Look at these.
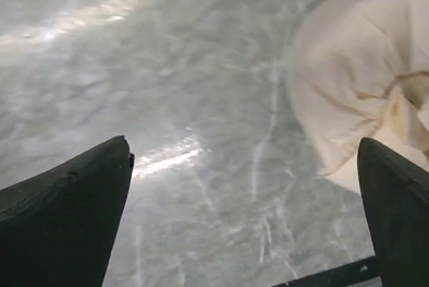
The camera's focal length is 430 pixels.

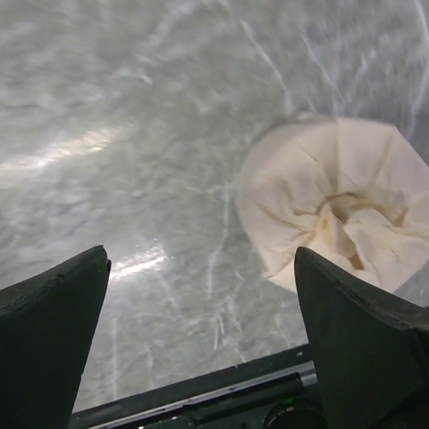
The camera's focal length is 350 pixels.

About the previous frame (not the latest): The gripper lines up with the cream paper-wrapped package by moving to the right.
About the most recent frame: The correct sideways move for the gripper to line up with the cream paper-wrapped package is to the right.
